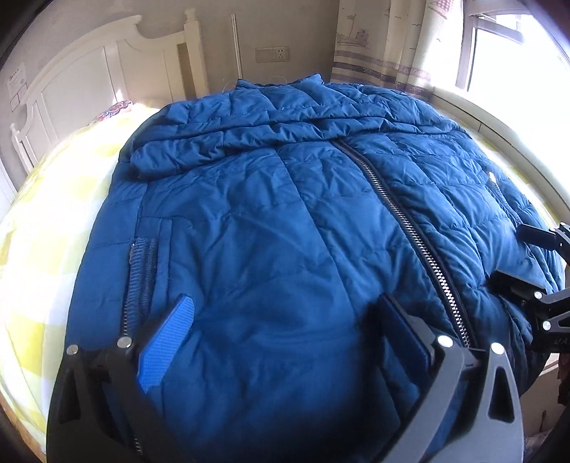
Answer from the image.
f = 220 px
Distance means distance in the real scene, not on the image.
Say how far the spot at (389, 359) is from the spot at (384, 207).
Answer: 9.8 cm.
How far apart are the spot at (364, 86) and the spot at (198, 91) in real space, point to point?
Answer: 95.2 cm.
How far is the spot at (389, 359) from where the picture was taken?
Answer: 8.1 cm.
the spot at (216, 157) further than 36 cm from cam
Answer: No.
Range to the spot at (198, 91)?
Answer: 87.5 cm.
